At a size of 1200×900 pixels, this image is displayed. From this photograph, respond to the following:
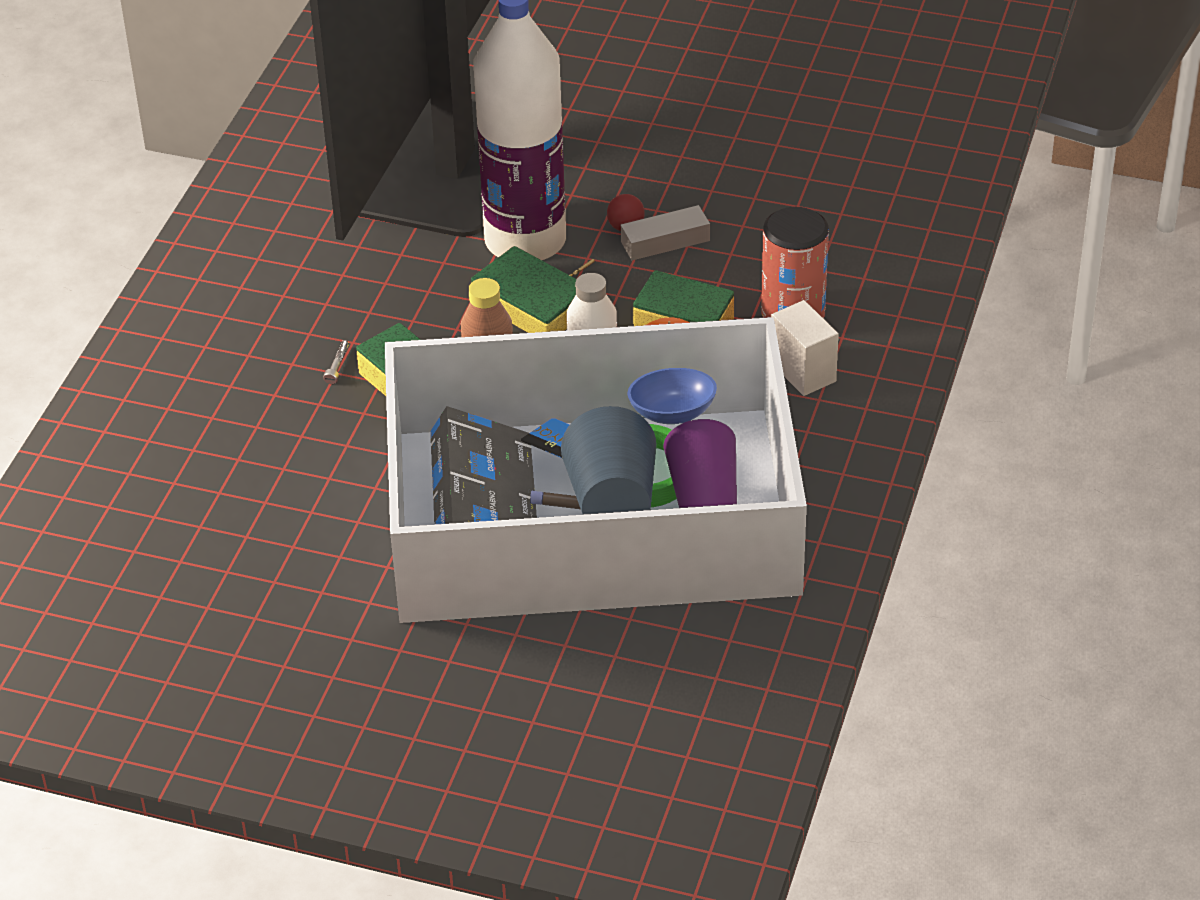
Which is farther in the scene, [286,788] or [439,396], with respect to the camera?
[439,396]

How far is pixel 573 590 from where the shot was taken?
267.8cm

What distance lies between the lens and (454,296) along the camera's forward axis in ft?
9.917

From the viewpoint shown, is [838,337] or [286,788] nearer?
[286,788]

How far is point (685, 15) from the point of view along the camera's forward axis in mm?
3372

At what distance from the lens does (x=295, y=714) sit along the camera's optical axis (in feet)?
8.577

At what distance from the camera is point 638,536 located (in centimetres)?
263.4

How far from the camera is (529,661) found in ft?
8.708

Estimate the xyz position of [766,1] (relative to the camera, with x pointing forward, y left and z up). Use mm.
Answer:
(3389, -196, 529)

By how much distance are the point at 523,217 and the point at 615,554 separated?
0.509 m

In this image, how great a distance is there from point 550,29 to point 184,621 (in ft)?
3.232

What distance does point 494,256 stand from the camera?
306.8 cm

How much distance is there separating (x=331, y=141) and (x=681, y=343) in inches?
15.67

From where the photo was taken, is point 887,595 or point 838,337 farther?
point 887,595

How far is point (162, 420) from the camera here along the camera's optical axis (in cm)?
289.6

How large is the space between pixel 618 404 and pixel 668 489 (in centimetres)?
12.8

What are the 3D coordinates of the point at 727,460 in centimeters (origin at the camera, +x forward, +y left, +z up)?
(272.5, -12.1, -1.0)

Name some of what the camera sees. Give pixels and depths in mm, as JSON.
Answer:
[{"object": "bowl", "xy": [672, 395], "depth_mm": 2790}, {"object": "ball", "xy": [624, 210], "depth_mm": 3063}]
